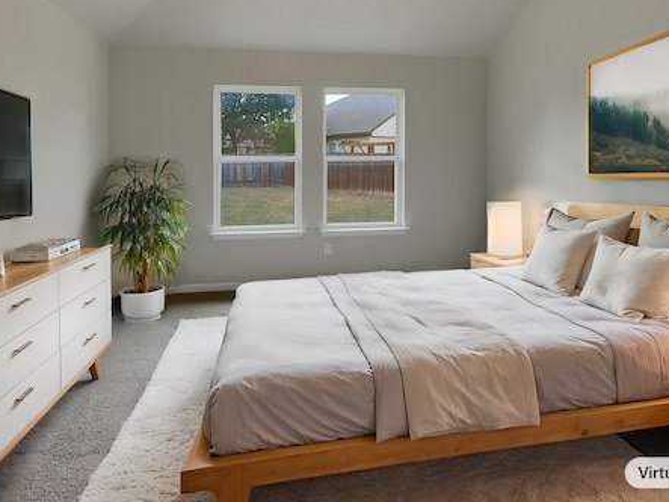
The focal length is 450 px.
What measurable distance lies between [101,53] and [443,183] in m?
3.68

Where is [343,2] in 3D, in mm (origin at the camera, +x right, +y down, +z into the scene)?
(77, -2257, 3857)

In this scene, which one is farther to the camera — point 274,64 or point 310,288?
point 274,64

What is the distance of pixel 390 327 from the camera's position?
2074mm

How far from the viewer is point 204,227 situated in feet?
14.8

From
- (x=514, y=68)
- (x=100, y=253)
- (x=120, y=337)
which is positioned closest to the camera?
(x=100, y=253)

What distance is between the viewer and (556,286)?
271cm

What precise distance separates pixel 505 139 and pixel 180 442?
3.98m

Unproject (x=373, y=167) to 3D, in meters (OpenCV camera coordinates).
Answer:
(0.43, -0.94, 4.90)

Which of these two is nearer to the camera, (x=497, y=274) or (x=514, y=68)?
(x=497, y=274)

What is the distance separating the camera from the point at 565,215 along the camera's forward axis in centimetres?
332

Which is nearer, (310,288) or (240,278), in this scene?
(310,288)

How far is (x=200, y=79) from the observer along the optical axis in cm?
432

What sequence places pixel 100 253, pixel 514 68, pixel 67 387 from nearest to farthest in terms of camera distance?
pixel 67 387, pixel 100 253, pixel 514 68

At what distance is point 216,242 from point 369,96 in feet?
7.50

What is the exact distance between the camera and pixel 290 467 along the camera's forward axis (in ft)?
5.21

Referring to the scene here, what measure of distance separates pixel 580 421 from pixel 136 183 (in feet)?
12.8

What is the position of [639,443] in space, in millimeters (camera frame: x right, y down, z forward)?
(1414, 884, 2231)

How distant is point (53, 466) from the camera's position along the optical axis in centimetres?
201

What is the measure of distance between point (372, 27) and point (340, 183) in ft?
5.29

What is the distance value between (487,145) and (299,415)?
4.15 meters

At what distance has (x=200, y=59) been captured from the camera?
4296mm

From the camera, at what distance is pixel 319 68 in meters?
4.52
